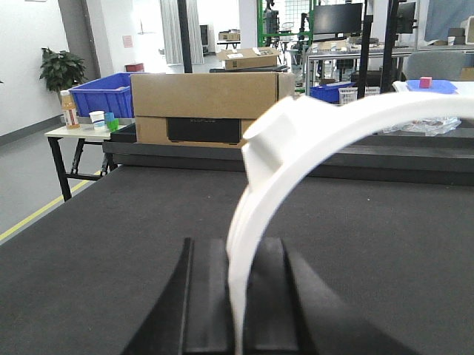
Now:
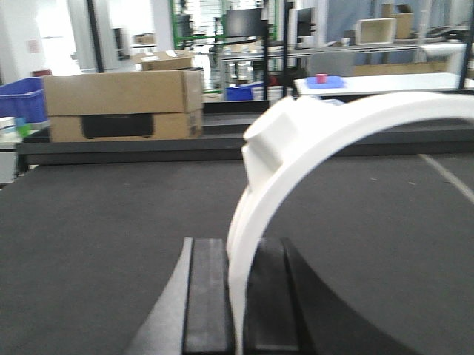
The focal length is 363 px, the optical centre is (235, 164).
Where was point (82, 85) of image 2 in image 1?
[171, 86]
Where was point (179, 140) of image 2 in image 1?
hidden
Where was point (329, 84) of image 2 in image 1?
[435, 89]
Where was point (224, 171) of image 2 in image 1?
[315, 190]
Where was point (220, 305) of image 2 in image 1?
moved
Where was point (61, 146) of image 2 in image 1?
[145, 147]
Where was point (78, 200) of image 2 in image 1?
[159, 208]
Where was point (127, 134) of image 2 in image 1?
[212, 140]
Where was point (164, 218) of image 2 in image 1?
hidden
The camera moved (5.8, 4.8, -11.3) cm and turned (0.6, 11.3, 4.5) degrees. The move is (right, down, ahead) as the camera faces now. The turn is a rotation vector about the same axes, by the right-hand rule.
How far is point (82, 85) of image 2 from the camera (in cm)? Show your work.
In image 1: (171, 86)
Lens distortion: small
With the camera's turn undone = (171, 86) rotated by (-0.6, -11.3, -4.5) degrees = (87, 94)
Shift in y = 94 - 85 = 9 px, too small to triangulate
Depth by eye ≈ 116.8 cm
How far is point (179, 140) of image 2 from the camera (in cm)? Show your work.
In image 1: hidden, so can't triangulate
Depth by eye ≈ 118.8 cm
